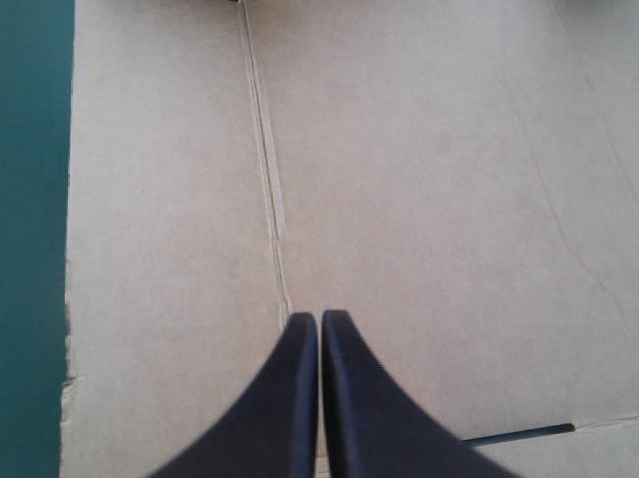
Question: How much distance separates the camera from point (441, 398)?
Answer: around 251 mm

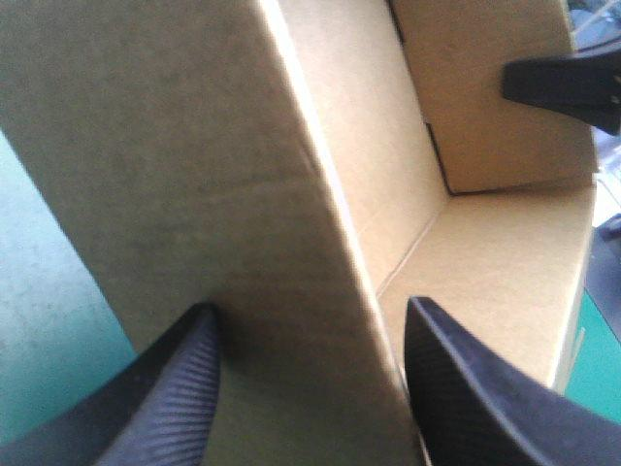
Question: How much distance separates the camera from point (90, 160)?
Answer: around 120 mm

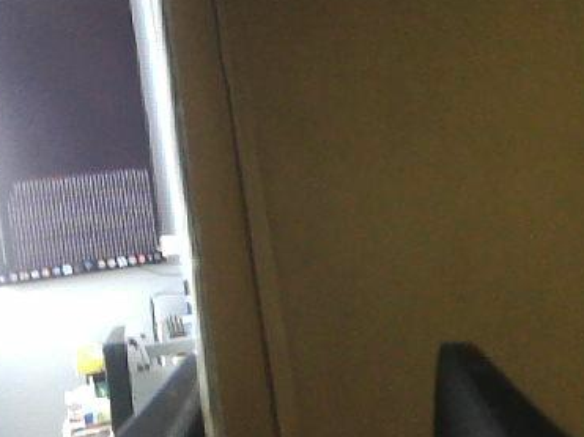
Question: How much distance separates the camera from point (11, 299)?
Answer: around 4928 mm

